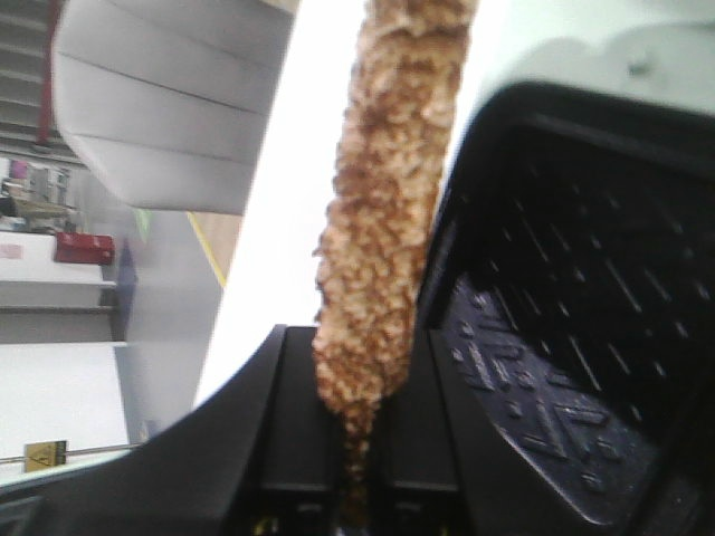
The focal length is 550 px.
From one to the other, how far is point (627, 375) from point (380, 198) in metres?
0.12

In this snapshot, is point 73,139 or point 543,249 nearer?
point 543,249

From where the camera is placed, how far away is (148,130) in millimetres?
1193

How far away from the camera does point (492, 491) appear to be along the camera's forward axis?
7.0cm

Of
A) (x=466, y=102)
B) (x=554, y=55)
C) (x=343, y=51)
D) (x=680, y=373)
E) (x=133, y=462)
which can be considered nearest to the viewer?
(x=133, y=462)

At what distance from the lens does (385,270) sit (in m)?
0.08

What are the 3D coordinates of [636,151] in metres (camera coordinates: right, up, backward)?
(0.081, 0.027, -0.161)

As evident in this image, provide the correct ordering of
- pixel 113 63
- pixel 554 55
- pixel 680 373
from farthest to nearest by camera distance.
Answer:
pixel 113 63 → pixel 554 55 → pixel 680 373

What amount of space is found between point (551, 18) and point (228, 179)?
1.12 m

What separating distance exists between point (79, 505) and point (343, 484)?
3.8cm

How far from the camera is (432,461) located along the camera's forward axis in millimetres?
76

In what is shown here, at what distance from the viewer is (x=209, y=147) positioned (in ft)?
4.09

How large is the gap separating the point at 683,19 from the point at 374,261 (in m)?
0.13

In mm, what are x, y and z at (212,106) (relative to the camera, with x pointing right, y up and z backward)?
(-327, 307, -1235)

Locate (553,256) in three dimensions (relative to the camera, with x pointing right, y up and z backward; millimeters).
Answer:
(66, -4, -185)

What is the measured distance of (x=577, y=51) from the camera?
0.18m

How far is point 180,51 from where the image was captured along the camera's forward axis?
1.14 m

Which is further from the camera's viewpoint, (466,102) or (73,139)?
(73,139)

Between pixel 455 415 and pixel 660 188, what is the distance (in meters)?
0.11

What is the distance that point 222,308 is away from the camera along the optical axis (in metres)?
0.62

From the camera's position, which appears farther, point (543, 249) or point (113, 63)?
point (113, 63)

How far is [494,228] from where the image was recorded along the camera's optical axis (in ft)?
0.68
